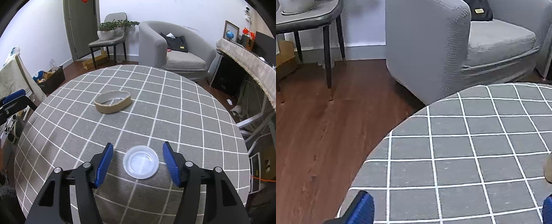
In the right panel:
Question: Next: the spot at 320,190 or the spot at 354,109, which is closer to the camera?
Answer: It looks like the spot at 320,190 is nearer.

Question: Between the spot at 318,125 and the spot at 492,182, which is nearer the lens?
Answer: Pretty sure it's the spot at 492,182.

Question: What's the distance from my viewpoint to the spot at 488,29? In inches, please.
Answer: I'd estimate 42.8 in.

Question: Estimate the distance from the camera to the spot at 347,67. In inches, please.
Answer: The camera is 62.4 in from the spot at 347,67.

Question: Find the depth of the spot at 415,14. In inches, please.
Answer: Close to 35.2 in.

